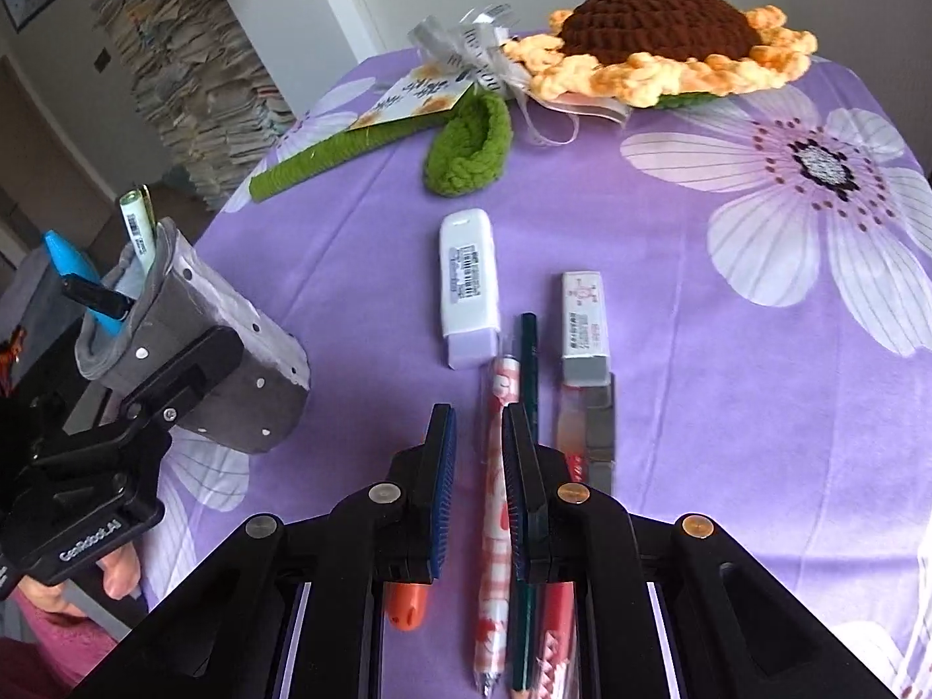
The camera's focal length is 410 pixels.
So in this shot, is the white eraser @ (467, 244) right or left of the crocheted sunflower?
Answer:
Left.
In image coordinates, must the white eraser move up or down to reach the crocheted sunflower?
Answer:
Up.
width of the white eraser more than 0.011 metres?
Answer:
Yep.
